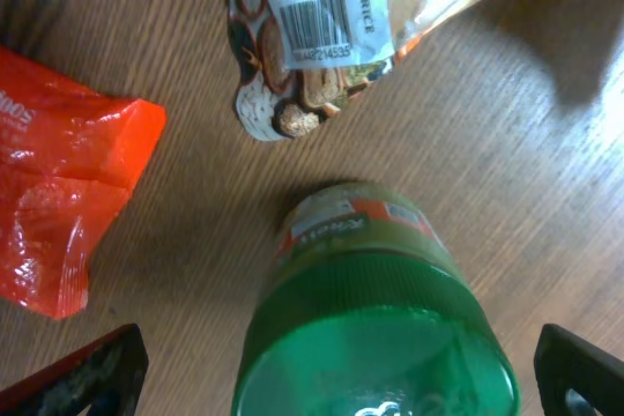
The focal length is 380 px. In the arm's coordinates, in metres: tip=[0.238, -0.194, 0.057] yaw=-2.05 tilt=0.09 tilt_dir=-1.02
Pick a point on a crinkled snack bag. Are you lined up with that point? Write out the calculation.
Crinkled snack bag: pixel (66, 139)
Spot straight below the gripper: (343, 344)
Error right in the picture ≈ -0.086 m
Error up in the picture ≈ 0.044 m
Picture right, in the arm's axes = (cos(yaw), sin(yaw)) = (cos(-2.05), sin(-2.05)) = (-0.461, -0.887)
Picture up, in the arm's axes = (-sin(yaw), cos(yaw)) = (0.887, -0.461)
Move = error right × picture right + error up × picture up = -0.086 × (-0.461, -0.887) + 0.044 × (0.887, -0.461) = (0.079, 0.056) m
Goal = tip + move = (0.238, -0.194) + (0.079, 0.056) = (0.317, -0.138) m
Length of the move = √(0.079² + 0.056²) = 0.097 m
Lined up (within 0.02 m)? 0.097 ≥ 0.02, so no
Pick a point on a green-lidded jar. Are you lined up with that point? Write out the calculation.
Green-lidded jar: pixel (372, 344)
Spot straight below the gripper: (343, 344)
Error right in the picture ≈ 0.006 m
Error up in the picture ≈ 0.013 m
Picture right, in the arm's axes = (cos(yaw), sin(yaw)) = (cos(-2.05), sin(-2.05)) = (-0.461, -0.887)
Picture up, in the arm's axes = (-sin(yaw), cos(yaw)) = (0.887, -0.461)
Move = error right × picture right + error up × picture up = 0.006 × (-0.461, -0.887) + 0.013 × (0.887, -0.461) = (0.009, -0.011) m
Goal = tip + move = (0.238, -0.194) + (0.009, -0.011) = (0.247, -0.205) m
Length of the move = √(0.009² + (-0.011)²) = 0.014 m
Lined up (within 0.02 m)? 0.014 < 0.02, so yes
